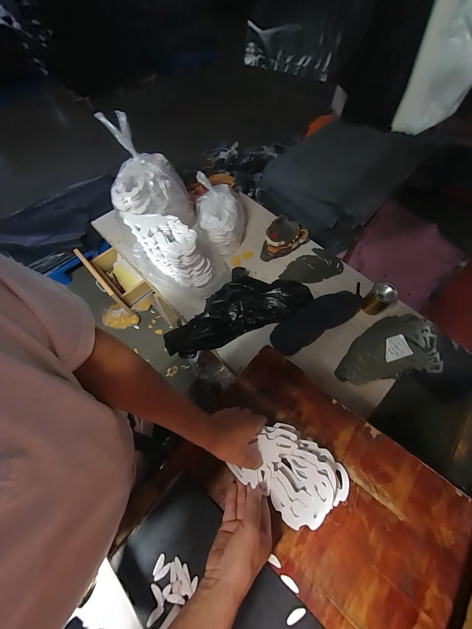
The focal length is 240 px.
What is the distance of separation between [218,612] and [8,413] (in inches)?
13.33

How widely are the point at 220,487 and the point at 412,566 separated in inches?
13.44

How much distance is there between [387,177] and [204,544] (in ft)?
5.499

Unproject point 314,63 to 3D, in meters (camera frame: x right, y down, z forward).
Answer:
(0.084, -0.269, 0.256)

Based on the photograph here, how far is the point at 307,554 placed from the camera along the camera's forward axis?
0.413m

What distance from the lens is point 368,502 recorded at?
44.6cm

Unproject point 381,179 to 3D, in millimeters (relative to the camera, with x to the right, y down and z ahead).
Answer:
(788, -732, 1292)

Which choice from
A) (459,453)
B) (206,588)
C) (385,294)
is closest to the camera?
(206,588)

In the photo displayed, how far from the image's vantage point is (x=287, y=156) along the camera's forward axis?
4.398ft

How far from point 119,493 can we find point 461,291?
204.4cm

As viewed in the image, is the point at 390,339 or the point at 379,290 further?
the point at 379,290

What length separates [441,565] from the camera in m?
0.410

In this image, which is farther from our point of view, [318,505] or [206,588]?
[318,505]

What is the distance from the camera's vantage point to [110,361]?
0.329 metres

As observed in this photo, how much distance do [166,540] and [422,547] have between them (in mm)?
445

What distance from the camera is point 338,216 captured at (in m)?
1.275

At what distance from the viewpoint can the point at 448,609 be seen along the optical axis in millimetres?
380

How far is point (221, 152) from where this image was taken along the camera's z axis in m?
1.985

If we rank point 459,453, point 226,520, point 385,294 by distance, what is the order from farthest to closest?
point 385,294 > point 459,453 > point 226,520

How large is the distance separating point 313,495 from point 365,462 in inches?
5.13

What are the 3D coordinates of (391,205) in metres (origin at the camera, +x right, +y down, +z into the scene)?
(0.990, -0.694, 1.517)

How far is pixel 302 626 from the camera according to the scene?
14.57 inches

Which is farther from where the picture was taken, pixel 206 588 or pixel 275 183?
pixel 275 183
